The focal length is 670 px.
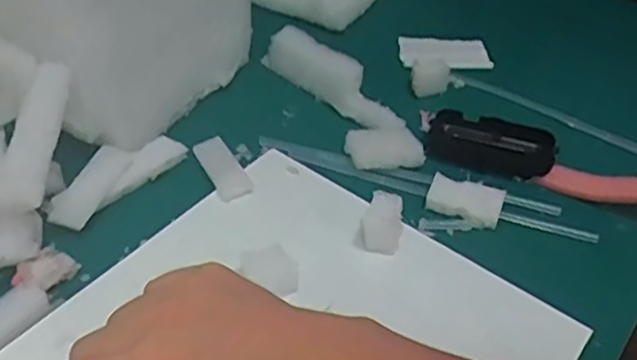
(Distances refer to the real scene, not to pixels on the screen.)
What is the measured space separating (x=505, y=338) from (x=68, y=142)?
0.385m

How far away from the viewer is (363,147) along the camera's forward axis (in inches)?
23.52

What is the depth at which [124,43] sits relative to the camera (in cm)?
53.8

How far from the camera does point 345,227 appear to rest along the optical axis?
0.534m

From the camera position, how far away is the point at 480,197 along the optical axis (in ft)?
1.823

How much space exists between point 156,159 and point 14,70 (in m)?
0.138

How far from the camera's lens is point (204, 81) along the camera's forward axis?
0.649 m

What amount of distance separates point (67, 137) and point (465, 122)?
1.172 ft

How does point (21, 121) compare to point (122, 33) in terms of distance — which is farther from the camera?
point (122, 33)

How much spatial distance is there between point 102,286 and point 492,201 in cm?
31.5

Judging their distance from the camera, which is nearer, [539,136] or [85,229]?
[85,229]

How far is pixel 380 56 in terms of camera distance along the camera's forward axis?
2.528 ft

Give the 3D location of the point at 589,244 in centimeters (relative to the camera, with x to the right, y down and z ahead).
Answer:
(22.4, 5.3, 55.4)

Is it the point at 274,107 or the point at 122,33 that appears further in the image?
the point at 274,107

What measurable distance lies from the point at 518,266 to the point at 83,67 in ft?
1.257

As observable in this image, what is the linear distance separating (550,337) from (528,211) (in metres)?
0.123

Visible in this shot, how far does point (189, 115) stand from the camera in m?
0.642

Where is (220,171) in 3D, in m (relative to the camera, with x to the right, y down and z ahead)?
(-0.084, -0.008, 0.573)

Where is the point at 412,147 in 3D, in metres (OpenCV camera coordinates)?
(0.084, -0.029, 0.599)

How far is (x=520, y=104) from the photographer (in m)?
0.688

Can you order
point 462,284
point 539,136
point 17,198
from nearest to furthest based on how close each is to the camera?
point 17,198
point 462,284
point 539,136

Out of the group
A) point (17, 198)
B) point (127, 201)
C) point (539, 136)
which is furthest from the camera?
point (539, 136)

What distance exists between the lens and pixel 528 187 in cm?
58.1
